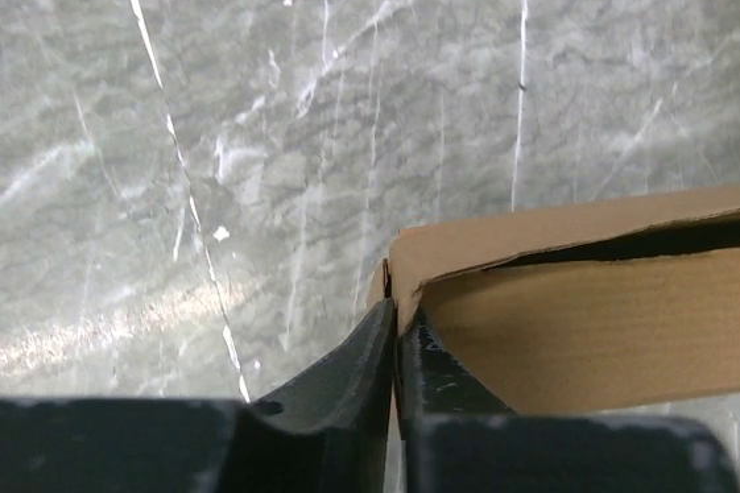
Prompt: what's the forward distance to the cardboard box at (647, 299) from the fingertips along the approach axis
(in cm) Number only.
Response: 1.7

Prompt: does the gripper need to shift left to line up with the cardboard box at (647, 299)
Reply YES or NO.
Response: NO

